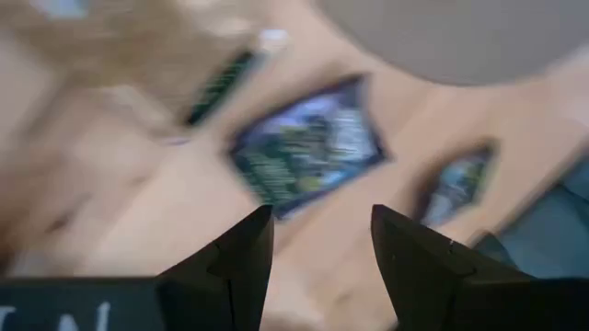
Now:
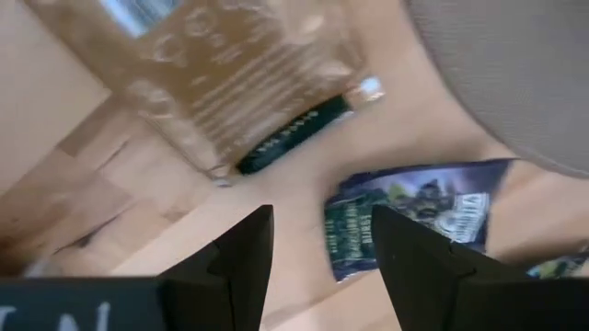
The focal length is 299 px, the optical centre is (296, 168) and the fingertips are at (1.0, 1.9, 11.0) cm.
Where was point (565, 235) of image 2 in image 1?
[471, 137]
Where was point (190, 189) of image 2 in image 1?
[147, 152]
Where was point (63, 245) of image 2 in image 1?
[45, 228]
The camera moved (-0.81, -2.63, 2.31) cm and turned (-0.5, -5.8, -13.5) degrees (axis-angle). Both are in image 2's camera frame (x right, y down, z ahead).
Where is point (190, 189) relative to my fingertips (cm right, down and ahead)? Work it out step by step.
In image 1: (147, 152)
Lens distortion: small
Corrected for the turn = (147, 152) rotated by (0.5, 5.8, 13.5) degrees = (190, 121)
Parallax in y = 121 - 189 = -68 px
Pixels from centre = 121 - 168 = -47 px
Depth = (focal length * move down - pixels from centre * move ahead) / parallax = (299 * (-2.63) - (-47) * 2.31) / (-68) = (-786.37 - (-108.57)) / (-68) = -677.8 / (-68) = 10.0 cm
Right of the camera = (x - centre x) * depth / focal length = (190 - 296) * 10.0 / 299 = -3.5 cm
Down from the camera = (y - centre y) * depth / focal length = (189 - 168) * 10.0 / 299 = 0.7 cm
Offset = (right, down, depth) - fingertips = (-3.5, 0.7, 10.0) - (1.0, 1.9, 11.0) = (-4.5, -1.2, -1.0) cm
Between the fingers? maybe
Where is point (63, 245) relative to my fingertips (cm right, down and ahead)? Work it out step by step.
In image 1: (45, 228)
Lens distortion: small
Corrected for the turn = (45, 228) rotated by (0.5, 5.8, 13.5) degrees = (87, 169)
Parallax in y = 169 - 245 = -76 px
Pixels from centre = 169 - 168 = 1 px
Depth = (focal length * move down - pixels from centre * move ahead) / parallax = (299 * (-2.63) - 1 * 2.31) / (-76) = (-786.37 - 2.31) / (-76) = -788.68 / (-76) = 10.4 cm
Right of the camera ~ -8.3 cm
Down from the camera ~ 2.7 cm
Offset = (right, down, depth) - fingertips = (-8.3, 2.7, 10.4) - (1.0, 1.9, 11.0) = (-9.3, 0.8, -0.6) cm
Between the fingers? no
